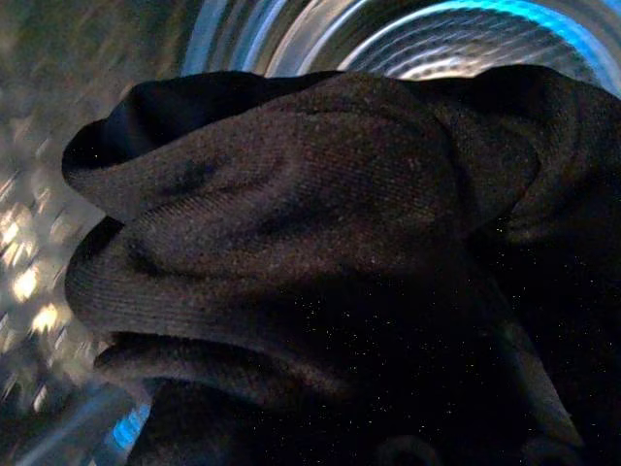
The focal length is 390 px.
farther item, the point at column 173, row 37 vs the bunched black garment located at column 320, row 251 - The point at column 173, row 37.
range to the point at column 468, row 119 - 6.5 cm.
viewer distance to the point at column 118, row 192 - 6.2 cm.
